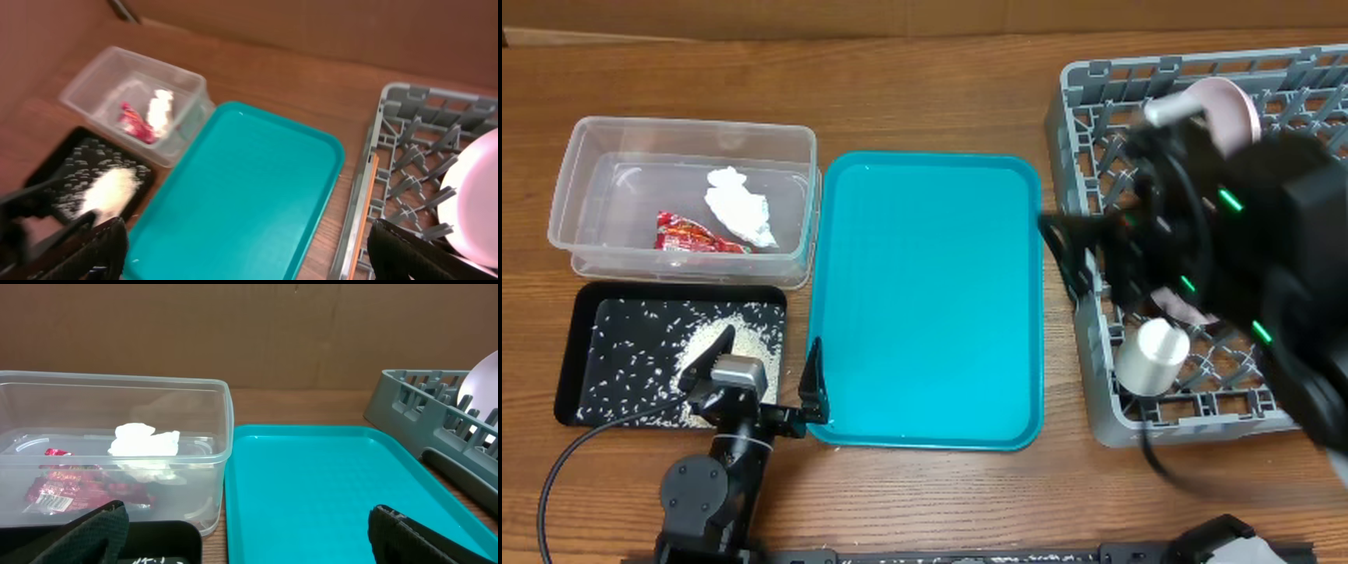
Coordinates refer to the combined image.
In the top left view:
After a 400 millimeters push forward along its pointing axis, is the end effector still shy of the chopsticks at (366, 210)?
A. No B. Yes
A
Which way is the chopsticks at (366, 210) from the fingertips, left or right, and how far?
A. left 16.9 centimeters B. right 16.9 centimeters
B
